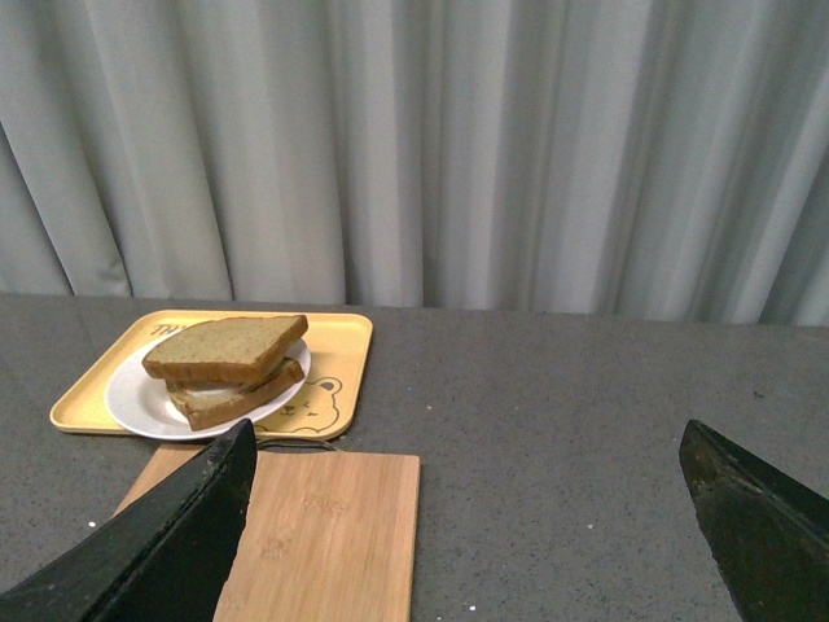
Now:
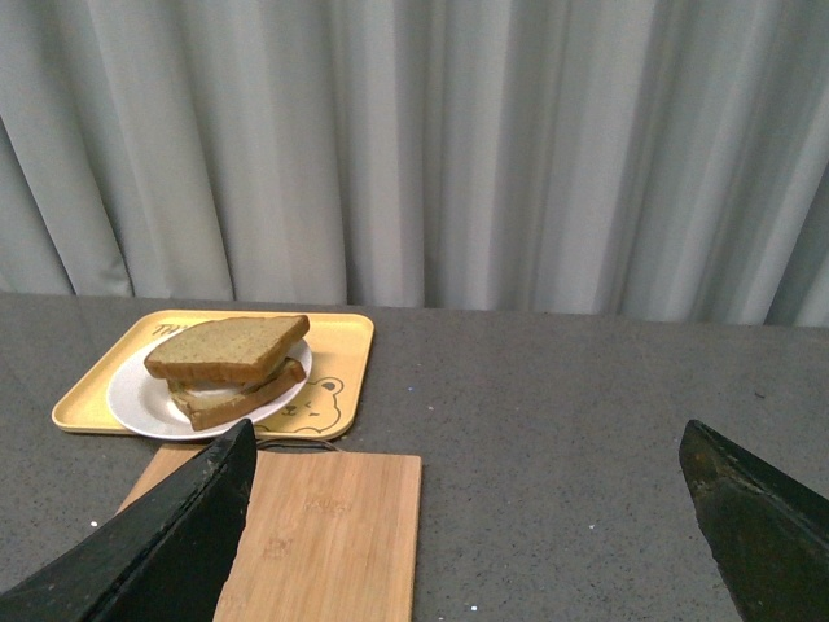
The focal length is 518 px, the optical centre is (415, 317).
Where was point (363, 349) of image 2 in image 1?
[362, 349]
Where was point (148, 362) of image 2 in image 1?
[146, 362]
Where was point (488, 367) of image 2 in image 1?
[487, 367]
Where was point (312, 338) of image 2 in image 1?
[311, 338]
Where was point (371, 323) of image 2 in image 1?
[369, 323]
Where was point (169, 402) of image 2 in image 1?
[167, 402]
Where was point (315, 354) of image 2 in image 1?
[313, 354]
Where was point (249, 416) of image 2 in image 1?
[248, 416]
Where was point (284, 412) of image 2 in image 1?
[282, 412]
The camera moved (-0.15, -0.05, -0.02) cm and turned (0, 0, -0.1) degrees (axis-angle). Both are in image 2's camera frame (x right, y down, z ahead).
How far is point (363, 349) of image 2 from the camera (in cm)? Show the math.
Same point in image 1: (362, 349)
Lens distortion: small
Without the rotation = (362, 349) rotated by (0, 0, 0.1) degrees = (362, 349)
Disparity in x = 362 - 363 = -1 px, too small to triangulate
Depth by eye ≈ 62.8 cm
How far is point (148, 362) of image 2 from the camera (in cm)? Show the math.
Same point in image 1: (146, 362)
Lens distortion: small
Without the rotation = (146, 362) rotated by (0, 0, 0.1) degrees = (146, 362)
Disparity in x = 146 - 148 = -2 px, too small to triangulate
Depth by eye ≈ 48.5 cm
